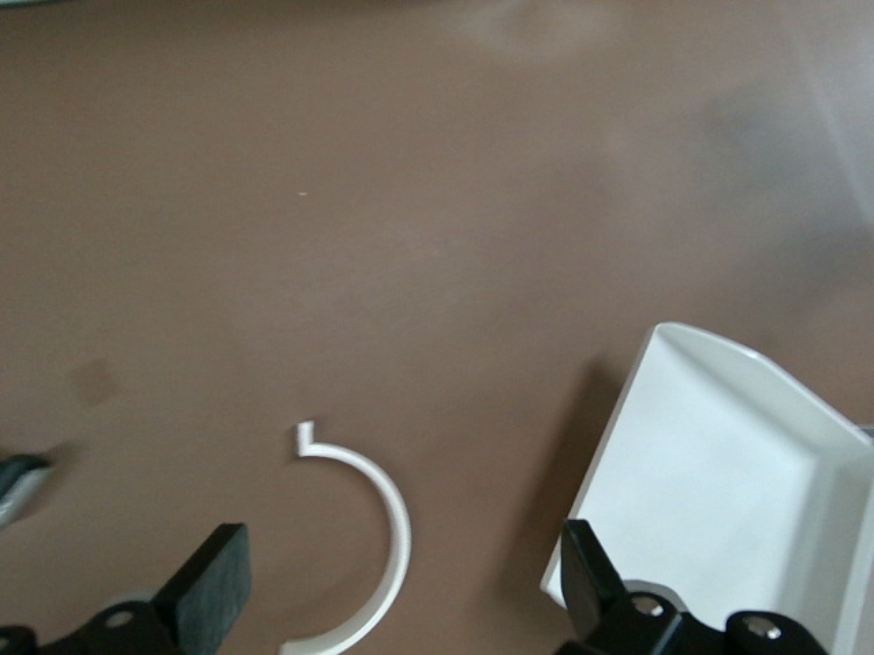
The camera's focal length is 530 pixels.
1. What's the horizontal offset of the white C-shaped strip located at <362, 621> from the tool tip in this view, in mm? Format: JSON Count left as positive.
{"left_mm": 53}
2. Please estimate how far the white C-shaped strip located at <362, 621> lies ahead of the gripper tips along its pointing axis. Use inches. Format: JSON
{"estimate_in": 9.4}
